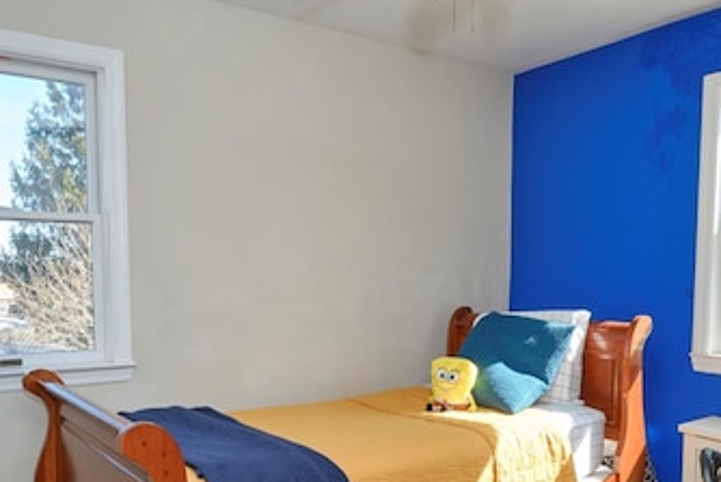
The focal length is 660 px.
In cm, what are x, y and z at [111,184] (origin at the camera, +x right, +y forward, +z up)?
(-105, 283, 22)

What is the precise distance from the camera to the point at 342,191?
3475mm

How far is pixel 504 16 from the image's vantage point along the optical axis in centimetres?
328

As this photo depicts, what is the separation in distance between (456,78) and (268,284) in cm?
168

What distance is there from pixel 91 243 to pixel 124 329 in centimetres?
40

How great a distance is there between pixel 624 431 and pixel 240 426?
165 centimetres

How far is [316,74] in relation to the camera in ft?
11.2

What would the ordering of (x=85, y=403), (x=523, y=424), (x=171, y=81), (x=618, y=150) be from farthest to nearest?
1. (x=618, y=150)
2. (x=171, y=81)
3. (x=523, y=424)
4. (x=85, y=403)

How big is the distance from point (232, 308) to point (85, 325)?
0.65 meters

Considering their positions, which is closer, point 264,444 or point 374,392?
point 264,444

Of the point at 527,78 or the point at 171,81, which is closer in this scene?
the point at 171,81

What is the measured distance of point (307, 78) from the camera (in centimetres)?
340

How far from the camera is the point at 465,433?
2.41m

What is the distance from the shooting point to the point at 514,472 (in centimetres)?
237

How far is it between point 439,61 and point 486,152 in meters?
0.60

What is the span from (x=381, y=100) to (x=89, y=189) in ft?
5.18

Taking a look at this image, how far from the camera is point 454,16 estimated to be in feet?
10.9

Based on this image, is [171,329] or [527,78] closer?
[171,329]

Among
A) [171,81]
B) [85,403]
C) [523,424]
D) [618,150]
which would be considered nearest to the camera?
[85,403]

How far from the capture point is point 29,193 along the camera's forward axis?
275 cm

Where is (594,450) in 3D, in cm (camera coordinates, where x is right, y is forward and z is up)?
(102, 274, -91)

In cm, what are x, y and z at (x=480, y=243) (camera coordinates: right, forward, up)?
(73, 400, -3)

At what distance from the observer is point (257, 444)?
2.11 m
